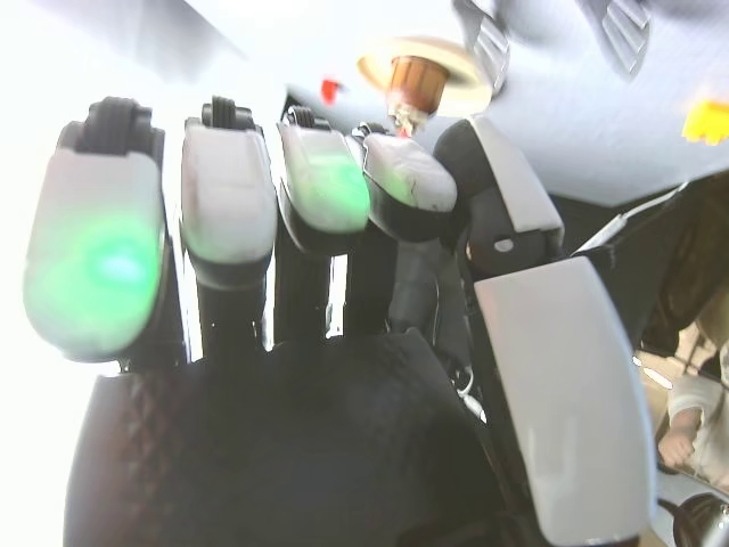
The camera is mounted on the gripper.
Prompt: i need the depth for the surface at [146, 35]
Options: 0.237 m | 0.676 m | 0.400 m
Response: 0.400 m

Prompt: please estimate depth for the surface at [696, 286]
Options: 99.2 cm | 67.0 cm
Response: 99.2 cm

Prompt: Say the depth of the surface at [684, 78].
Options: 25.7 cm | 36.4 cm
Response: 25.7 cm

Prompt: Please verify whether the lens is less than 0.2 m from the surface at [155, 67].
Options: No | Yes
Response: No

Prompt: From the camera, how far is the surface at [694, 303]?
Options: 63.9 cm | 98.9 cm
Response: 98.9 cm

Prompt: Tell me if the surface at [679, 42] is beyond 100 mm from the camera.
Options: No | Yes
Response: Yes

